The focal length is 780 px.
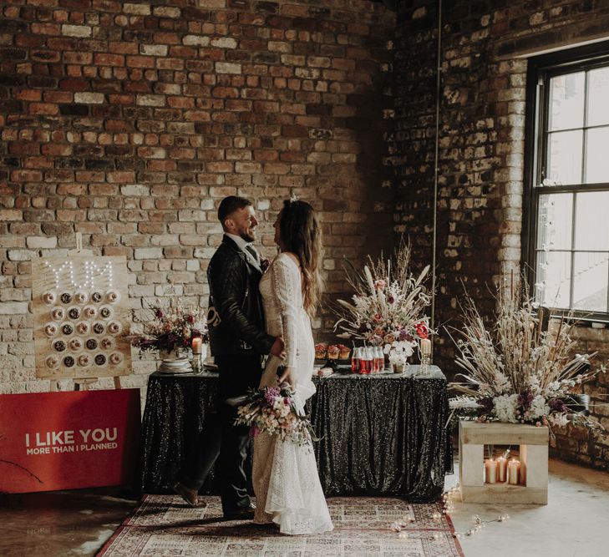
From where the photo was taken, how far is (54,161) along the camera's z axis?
18.9 feet

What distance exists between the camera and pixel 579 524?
4191 mm

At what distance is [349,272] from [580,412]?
245cm

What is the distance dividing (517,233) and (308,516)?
2.83 m

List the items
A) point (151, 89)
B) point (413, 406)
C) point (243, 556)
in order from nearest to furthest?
point (243, 556) < point (413, 406) < point (151, 89)

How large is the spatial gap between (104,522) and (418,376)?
193cm

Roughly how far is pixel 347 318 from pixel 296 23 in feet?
7.96

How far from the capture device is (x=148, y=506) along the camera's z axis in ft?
14.5

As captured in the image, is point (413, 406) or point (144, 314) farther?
point (144, 314)

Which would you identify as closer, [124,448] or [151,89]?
[124,448]

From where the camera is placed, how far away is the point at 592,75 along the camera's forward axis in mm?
5316

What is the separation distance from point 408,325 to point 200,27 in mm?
2921

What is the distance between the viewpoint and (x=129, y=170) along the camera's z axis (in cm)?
593

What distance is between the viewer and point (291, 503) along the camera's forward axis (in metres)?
3.84

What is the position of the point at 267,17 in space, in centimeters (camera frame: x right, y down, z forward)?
(-29, -206, 616)

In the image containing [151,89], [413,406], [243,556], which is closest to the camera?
[243,556]

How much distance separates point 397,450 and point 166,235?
8.40ft

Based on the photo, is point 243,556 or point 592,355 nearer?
point 243,556

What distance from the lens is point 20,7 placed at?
18.5 ft

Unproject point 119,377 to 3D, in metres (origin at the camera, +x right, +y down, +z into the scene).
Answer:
(-1.26, 0.67, 5.29)

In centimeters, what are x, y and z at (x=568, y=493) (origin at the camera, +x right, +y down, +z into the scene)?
(160, 131, 472)

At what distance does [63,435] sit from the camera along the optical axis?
4.66 meters

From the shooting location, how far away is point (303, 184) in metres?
6.35
